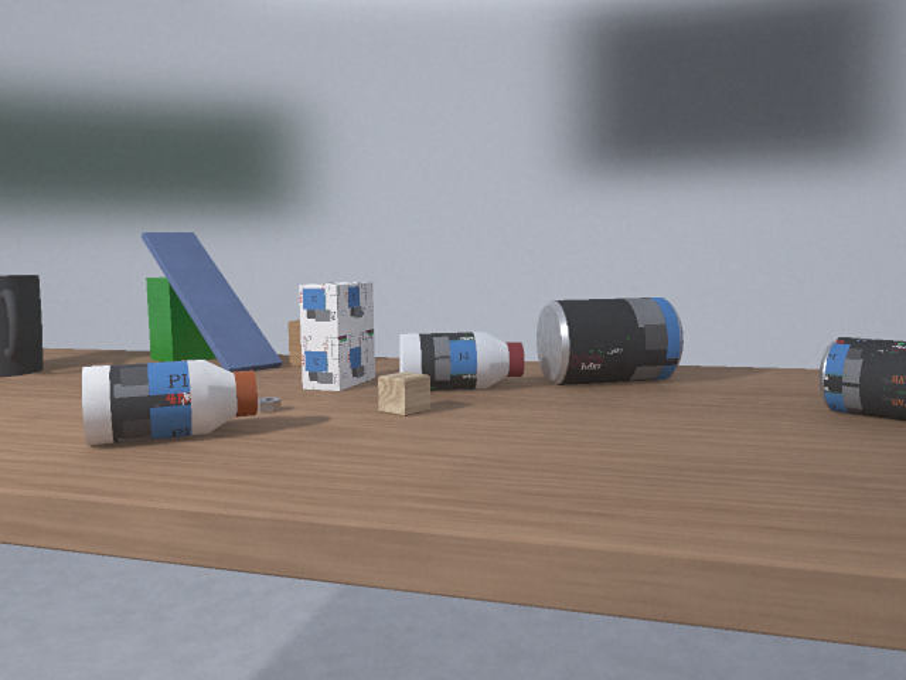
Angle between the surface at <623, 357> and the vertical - 17°
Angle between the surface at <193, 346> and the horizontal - 90°
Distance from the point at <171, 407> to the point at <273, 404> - 104 millimetres
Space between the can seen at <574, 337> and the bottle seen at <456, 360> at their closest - 25 millimetres
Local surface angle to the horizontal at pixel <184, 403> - 87°
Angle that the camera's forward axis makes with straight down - 84°
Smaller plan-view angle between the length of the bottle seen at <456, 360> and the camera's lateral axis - 7°
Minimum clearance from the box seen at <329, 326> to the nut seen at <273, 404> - 76 millimetres
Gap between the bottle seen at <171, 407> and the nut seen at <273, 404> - 40 millimetres
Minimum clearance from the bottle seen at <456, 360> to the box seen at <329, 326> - 40 millimetres
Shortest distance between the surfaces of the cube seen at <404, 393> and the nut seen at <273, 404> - 76 millimetres
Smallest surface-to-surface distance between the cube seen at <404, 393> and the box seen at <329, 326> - 89 millimetres
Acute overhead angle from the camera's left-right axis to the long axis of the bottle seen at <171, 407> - 22°
